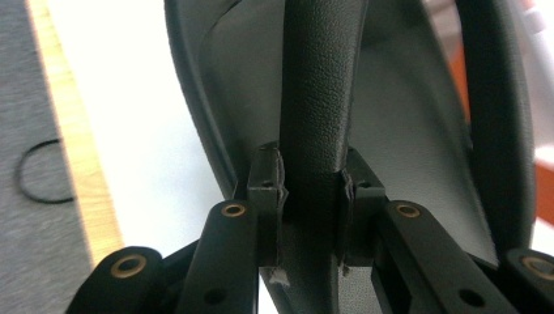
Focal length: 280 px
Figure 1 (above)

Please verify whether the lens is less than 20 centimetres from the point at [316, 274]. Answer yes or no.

Yes

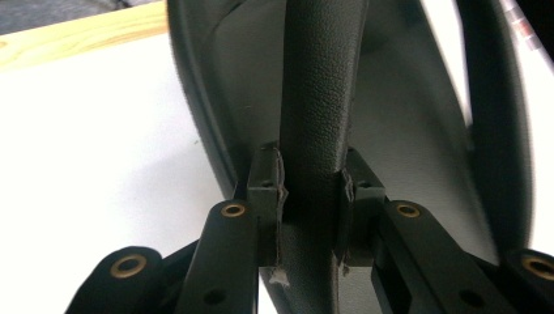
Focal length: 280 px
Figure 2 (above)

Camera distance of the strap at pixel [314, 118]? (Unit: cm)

8.7

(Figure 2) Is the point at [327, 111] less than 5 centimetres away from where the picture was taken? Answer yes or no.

No

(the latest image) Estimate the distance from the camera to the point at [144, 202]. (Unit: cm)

30.0

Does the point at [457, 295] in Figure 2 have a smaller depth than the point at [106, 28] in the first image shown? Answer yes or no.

Yes

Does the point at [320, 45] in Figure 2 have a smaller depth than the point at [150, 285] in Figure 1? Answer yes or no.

No

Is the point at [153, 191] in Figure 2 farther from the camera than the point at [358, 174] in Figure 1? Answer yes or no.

Yes

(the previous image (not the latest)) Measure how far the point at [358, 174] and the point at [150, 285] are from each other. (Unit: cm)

6.2

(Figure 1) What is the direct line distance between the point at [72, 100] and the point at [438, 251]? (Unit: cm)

32.5

